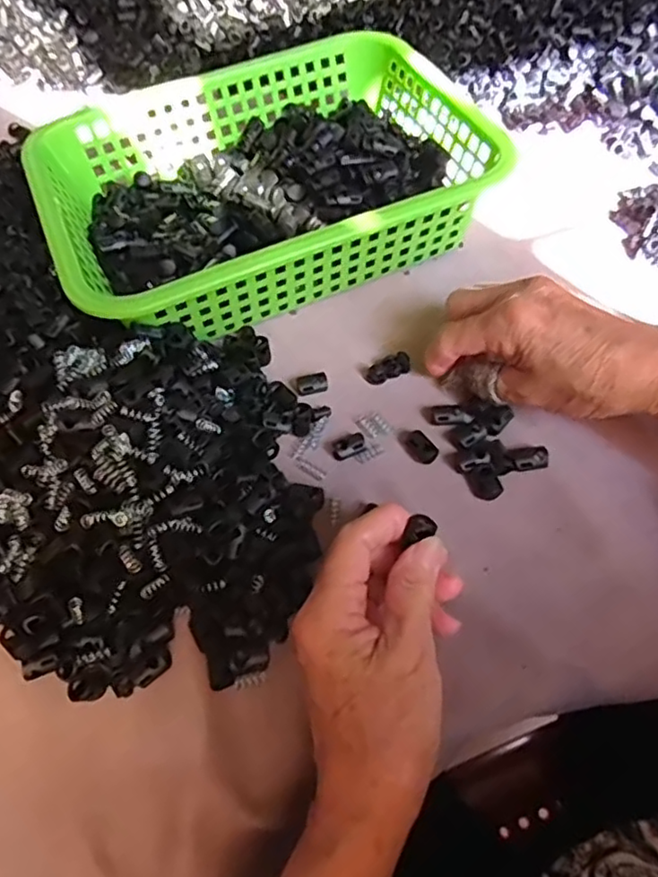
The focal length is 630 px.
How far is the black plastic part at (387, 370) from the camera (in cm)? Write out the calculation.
Edge pixels: (364, 378), (410, 359)
Actual size ~ 3.2 cm
Apparent size = sqrt((410 - 364)**2 + (378 - 359)**2) = 50 px
Distance = focal length * actual size / apparent size = 630 * 3.2 / 50 = 40.3 cm
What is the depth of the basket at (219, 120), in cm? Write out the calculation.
Edge pixels: (56, 276), (500, 129)
Actual size ~ 33.9 cm
Apparent size = sqrt((500 - 56)**2 + (276 - 129)**2) = 468 px
Distance = focal length * actual size / apparent size = 630 * 33.9 / 468 = 45.6 cm
